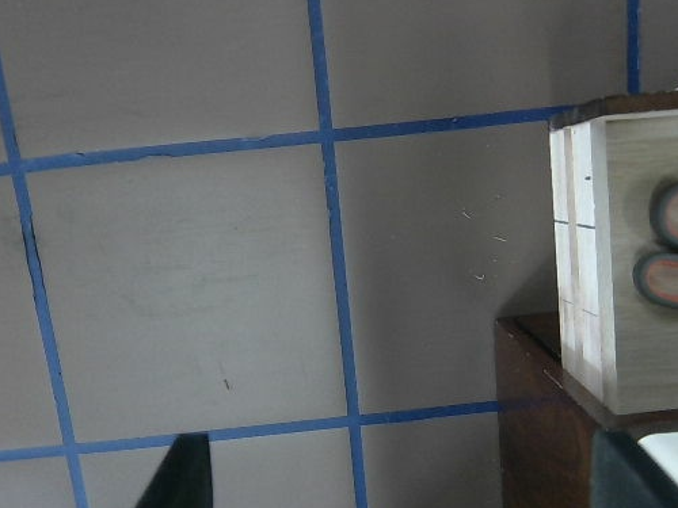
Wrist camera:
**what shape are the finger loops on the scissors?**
They're rounded ovals.

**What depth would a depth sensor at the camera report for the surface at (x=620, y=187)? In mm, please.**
355

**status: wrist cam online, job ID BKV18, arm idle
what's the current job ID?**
The current job ID is BKV18.

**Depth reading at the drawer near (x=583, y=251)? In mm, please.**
376

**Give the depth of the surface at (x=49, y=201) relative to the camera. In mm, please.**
507

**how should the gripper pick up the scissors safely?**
Grip them by the handles, keep them closed and lift clear of the drawer sides.

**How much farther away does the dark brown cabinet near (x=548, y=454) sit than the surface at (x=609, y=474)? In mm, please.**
280

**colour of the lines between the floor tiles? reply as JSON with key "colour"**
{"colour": "blue"}

